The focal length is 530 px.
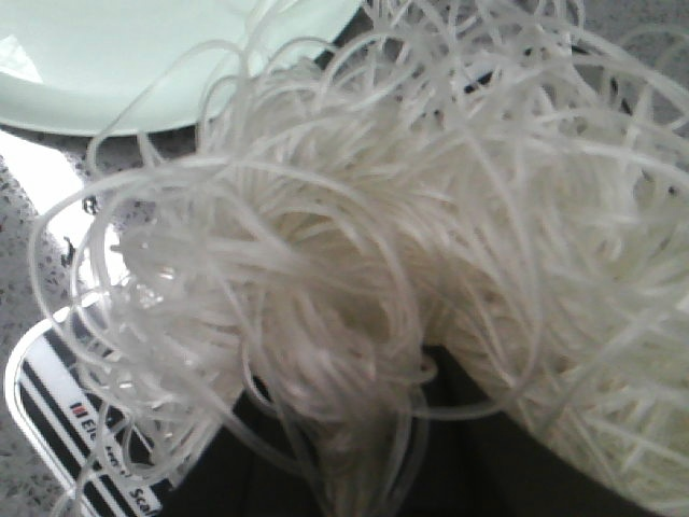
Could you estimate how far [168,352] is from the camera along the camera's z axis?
0.111 metres

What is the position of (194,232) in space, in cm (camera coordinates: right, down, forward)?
(-3.1, -0.3, 11.3)

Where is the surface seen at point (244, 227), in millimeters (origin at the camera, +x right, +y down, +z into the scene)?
(-20, -4, 111)

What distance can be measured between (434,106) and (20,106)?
0.405 ft

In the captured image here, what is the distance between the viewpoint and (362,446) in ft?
0.287

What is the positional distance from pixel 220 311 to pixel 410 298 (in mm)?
38

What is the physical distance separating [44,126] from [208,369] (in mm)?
101

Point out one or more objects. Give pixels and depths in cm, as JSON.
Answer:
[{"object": "vermicelli", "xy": [324, 270], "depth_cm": 10.5}]

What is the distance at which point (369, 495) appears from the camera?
0.084 meters

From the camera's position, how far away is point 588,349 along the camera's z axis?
4.39 inches

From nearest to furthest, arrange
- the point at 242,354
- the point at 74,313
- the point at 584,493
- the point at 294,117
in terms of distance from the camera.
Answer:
the point at 584,493, the point at 242,354, the point at 294,117, the point at 74,313

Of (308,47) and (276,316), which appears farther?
(308,47)

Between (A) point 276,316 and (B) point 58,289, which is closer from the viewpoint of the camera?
(A) point 276,316

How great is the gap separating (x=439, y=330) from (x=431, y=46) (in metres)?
0.108

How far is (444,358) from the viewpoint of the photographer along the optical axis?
0.099 meters

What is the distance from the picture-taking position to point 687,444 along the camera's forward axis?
0.380 feet

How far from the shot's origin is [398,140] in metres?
0.120

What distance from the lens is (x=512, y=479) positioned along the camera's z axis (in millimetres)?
69
